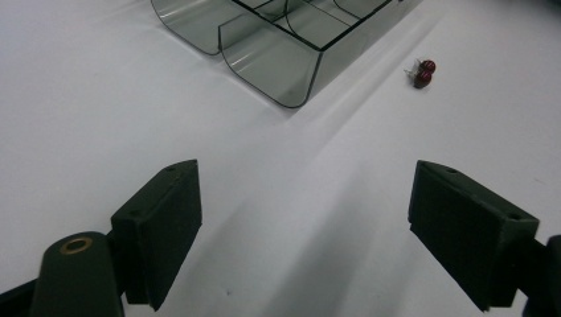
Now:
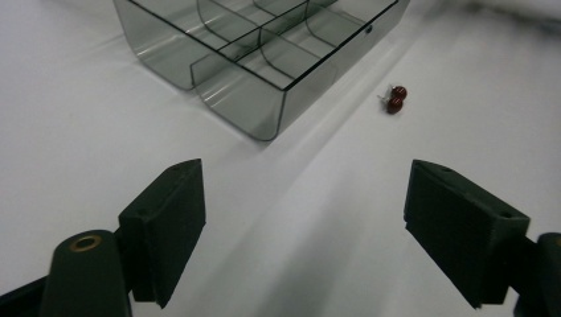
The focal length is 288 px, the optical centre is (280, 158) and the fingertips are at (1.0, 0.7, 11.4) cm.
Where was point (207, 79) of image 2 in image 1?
[235, 43]
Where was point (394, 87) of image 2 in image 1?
[422, 62]
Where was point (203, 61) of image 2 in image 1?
[234, 21]
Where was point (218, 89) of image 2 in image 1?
[247, 53]
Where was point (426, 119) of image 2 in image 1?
[454, 95]
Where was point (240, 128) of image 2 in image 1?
[266, 95]
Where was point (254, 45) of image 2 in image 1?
[280, 12]
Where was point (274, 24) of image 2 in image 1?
out of view
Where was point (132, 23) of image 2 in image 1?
out of view
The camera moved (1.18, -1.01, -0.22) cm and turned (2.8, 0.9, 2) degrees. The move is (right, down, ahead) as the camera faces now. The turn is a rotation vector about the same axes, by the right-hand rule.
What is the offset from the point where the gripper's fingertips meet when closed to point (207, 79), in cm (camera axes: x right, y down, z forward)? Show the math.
Same point in image 1: (235, 43)
Lens distortion: small
Without the rotation = (235, 43) rotated by (-2.8, -0.9, -2) degrees = (228, 60)
Shift in x = 228 - 207 = 21 px
Pixels from centre = 228 - 280 = -52 px
Depth = (focal length * move right - pixels from centre * move ahead) / shift = (288 * 1.18 - (-52) * (-0.22)) / 21 = (339.84 - 11.44) / 21 = 328.4 / 21 = 15.6 cm
Right of the camera = (x - centre x) * depth / focal length = (207 - 280) * 15.6 / 288 = -4.0 cm
Down from the camera = (y - centre y) * depth / focal length = (79 - 158) * 15.6 / 288 = -4.3 cm
From the fingertips = (right, down, depth) - fingertips = (-4.0, -4.3, 15.6) - (1.0, 0.7, 11.4) = (-5.0, -5.0, 4.2) cm
Between the fingers? no
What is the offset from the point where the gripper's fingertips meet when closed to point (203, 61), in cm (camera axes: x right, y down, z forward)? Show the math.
Same point in image 1: (234, 21)
Lens distortion: small
Without the rotation = (234, 21) rotated by (-2.8, -0.9, -2) degrees = (226, 39)
Shift in x = 226 - 203 = 23 px
Pixels from centre = 226 - 280 = -54 px
Depth = (focal length * move right - pixels from centre * move ahead) / shift = (288 * 1.18 - (-54) * (-0.22)) / 23 = (339.84 - 11.88) / 23 = 327.96 / 23 = 14.3 cm
Right of the camera = (x - centre x) * depth / focal length = (203 - 280) * 14.3 / 288 = -3.8 cm
Down from the camera = (y - centre y) * depth / focal length = (61 - 158) * 14.3 / 288 = -4.8 cm
From the fingertips = (right, down, depth) - fingertips = (-3.8, -4.8, 14.3) - (1.0, 0.7, 11.4) = (-4.8, -5.5, 2.9) cm
Between the fingers? no
